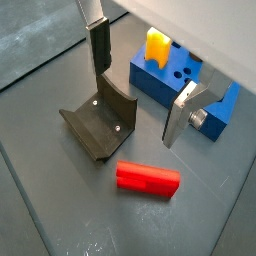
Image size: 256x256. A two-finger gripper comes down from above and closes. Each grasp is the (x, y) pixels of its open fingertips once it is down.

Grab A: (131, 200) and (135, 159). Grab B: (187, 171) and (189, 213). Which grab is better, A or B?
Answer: A

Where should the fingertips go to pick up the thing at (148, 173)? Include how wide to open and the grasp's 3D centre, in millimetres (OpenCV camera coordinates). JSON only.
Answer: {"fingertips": [[148, 162], [148, 202]], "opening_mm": 54, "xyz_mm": [41, 69, 269]}

